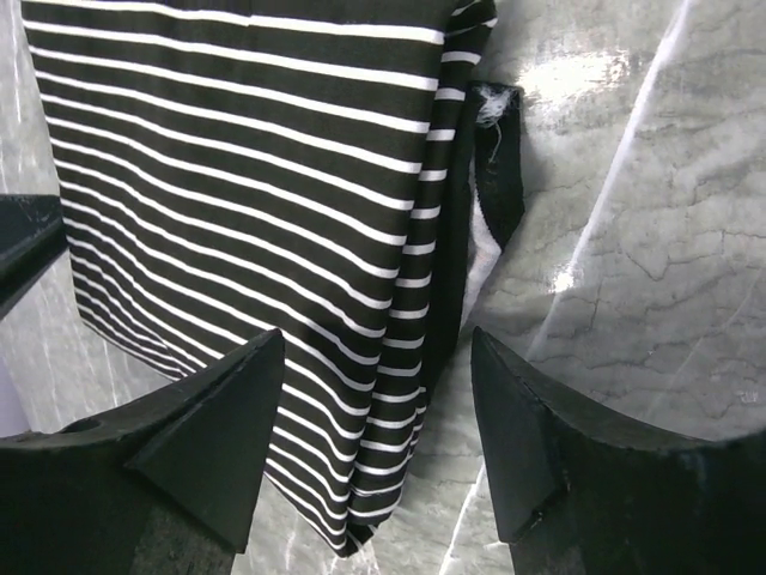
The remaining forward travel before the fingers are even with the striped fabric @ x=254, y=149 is 4.3 centimetres.
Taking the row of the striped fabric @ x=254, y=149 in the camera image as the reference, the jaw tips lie below it.
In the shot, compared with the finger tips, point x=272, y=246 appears higher.
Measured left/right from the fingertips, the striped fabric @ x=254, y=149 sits 3.8 centimetres to the left.
